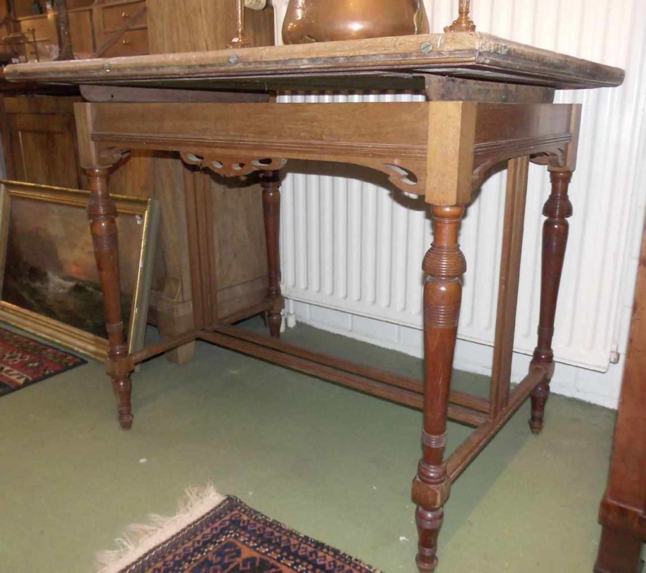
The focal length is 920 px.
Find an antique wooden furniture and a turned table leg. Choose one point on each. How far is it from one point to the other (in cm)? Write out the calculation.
Antique wooden furniture: pixel (372, 137), depth ≈ 149.5 cm
Turned table leg: pixel (438, 376), depth ≈ 155.6 cm
Difference across the image ≈ 41.1 cm
Depth difference = 155.6 - 149.5 = 6.1 cm
Total distance = sqrt(difference across the image^2 + depth difference^2) = sqrt(41.1^2 + 6.1^2) = 41.6 cm
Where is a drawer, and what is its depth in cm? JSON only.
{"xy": [129, 44], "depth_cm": 272.5}
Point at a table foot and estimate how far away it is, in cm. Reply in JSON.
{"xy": [550, 285], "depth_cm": 198.9}
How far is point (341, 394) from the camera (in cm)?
227.9
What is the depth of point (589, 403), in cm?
220.8
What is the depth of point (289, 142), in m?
1.60
